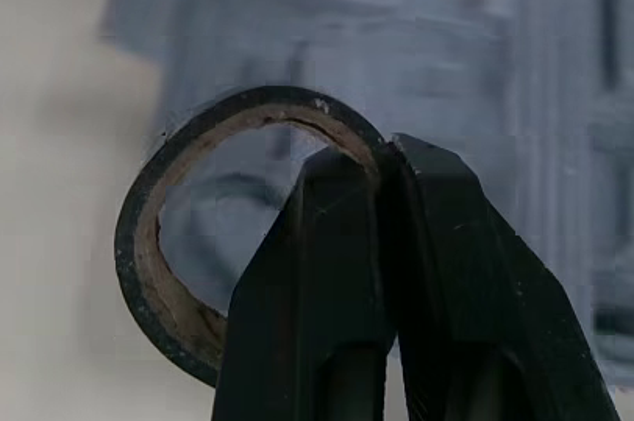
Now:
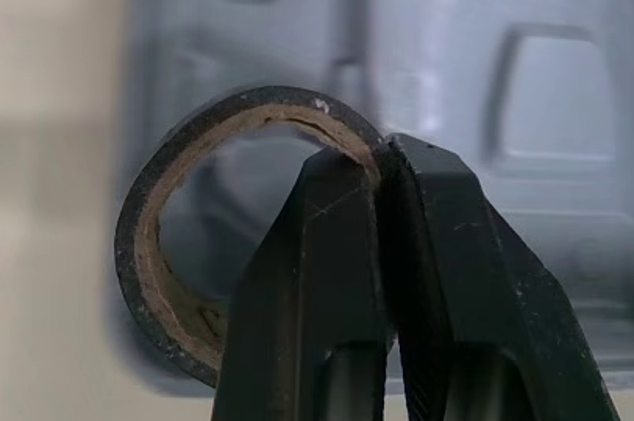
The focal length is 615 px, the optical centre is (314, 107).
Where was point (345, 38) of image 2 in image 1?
[283, 138]
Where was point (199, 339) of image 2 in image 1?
on the gripper
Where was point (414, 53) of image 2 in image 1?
hidden
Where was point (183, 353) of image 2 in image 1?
on the gripper
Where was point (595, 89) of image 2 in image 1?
hidden
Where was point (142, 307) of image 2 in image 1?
on the gripper
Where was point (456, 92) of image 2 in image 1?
hidden
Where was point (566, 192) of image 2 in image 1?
hidden
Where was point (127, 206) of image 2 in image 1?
on the gripper
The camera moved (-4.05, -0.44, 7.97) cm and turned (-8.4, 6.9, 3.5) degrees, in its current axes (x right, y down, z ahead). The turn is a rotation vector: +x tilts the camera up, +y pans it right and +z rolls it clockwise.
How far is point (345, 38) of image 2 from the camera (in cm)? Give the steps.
Same point in image 1: (283, 138)
Lens distortion: small
Corrected for the turn = (283, 138) rotated by (8.4, -6.9, -3.5) degrees = (207, 52)
Shift in x = 207 - 345 = -138 px
Pixels from centre = 207 - 314 = -107 px
Depth = (focal length * move right - pixels from centre * move ahead) / shift = (615 * (-4.05) - (-107) * 7.97) / (-138) = (-2490.75 - (-852.79)) / (-138) = -1637.96 / (-138) = 11.9 cm
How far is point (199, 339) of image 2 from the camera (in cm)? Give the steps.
Same point in image 1: it moves with the camera, so can't triangulate
Depth by eye ≈ 8.0 cm
